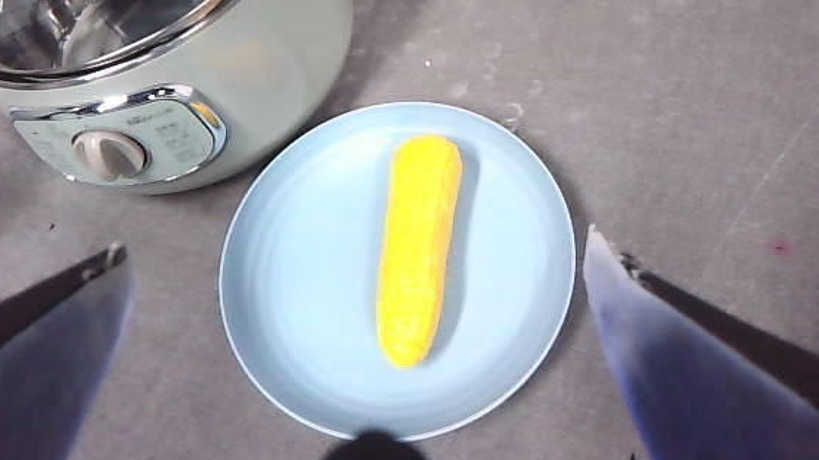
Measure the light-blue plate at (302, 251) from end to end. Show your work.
Physical size: about 19.7 cm
Endpoints: (220, 271), (573, 271)
Size in pixels = 573 - 220 = 353 px
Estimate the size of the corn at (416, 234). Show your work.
Physical size: about 13.0 cm
Endpoints: (396, 365), (432, 135)
Size in pixels = sqrt((432 - 396)^2 + (365 - 135)^2) = 233 px
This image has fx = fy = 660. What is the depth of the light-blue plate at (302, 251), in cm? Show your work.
Distance from the camera = focal length * physical size / size in pixels = 660 * 19.7 / 353 = 36.8 cm
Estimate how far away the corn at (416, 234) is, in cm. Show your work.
Distance from the camera = focal length * physical size / size in pixels = 660 * 13.0 / 233 = 36.8 cm
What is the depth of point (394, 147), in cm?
42.0
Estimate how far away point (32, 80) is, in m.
0.35
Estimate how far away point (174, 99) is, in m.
0.35
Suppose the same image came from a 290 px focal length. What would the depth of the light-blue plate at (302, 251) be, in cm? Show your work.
Distance from the camera = focal length * physical size / size in pixels = 290 * 19.7 / 353 = 16.2 cm
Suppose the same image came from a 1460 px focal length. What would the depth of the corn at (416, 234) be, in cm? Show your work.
Distance from the camera = focal length * physical size / size in pixels = 1460 * 13.0 / 233 = 81.5 cm
